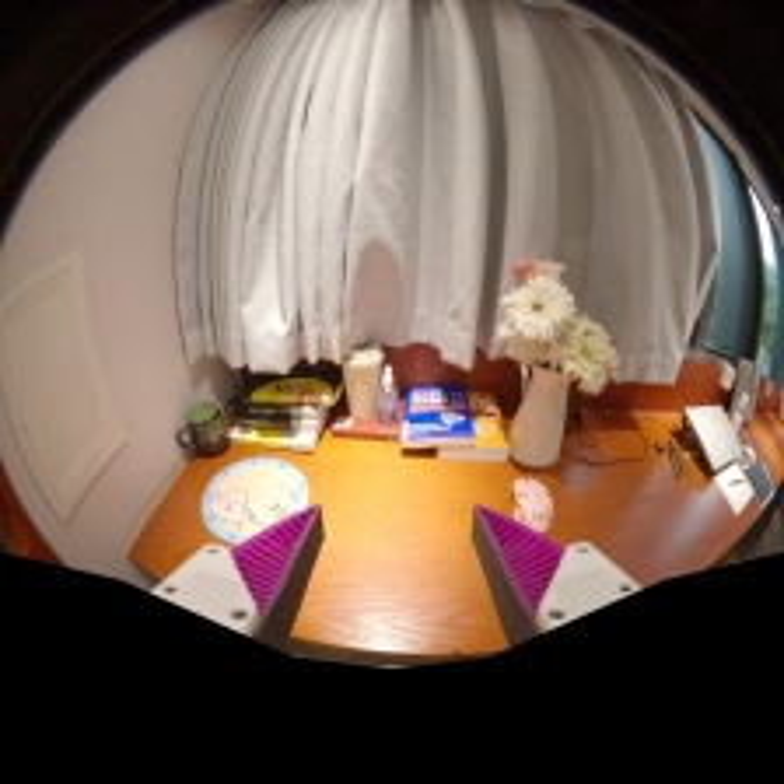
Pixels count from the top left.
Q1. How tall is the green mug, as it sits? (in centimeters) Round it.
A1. I'd say 10 cm.

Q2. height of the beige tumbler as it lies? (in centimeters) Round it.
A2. It's 18 cm tall.

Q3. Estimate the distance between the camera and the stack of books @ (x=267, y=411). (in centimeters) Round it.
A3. About 65 cm from the camera.

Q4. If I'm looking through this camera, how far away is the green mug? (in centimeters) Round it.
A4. Around 56 cm.

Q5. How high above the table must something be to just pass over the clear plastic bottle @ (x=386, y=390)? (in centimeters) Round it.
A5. Its top is 14 cm up.

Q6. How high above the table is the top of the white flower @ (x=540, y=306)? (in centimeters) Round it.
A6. It reaches 36 cm.

